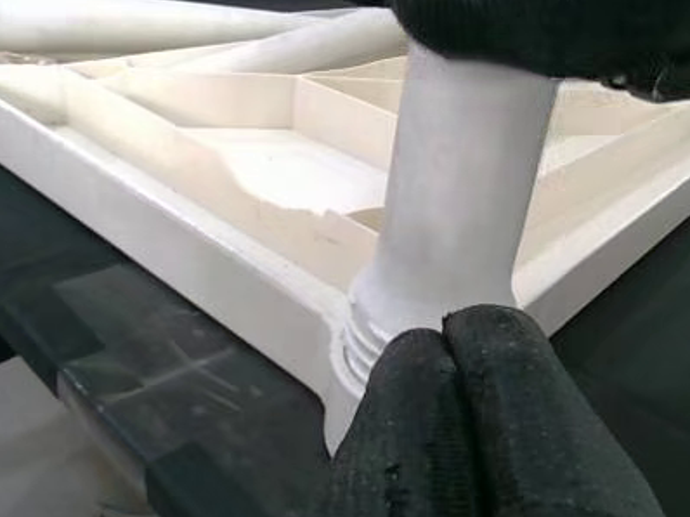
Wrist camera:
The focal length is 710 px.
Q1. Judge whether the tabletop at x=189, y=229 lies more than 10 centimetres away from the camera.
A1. yes

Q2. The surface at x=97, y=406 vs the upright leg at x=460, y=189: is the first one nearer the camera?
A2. no

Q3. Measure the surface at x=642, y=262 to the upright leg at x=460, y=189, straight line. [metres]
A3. They're about 0.250 metres apart.

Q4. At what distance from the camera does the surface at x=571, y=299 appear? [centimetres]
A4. The camera is 28.2 centimetres from the surface at x=571, y=299.

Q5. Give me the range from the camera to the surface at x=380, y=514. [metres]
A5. About 0.060 metres from the camera.

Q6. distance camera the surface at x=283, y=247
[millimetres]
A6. Somewhere near 263 millimetres.

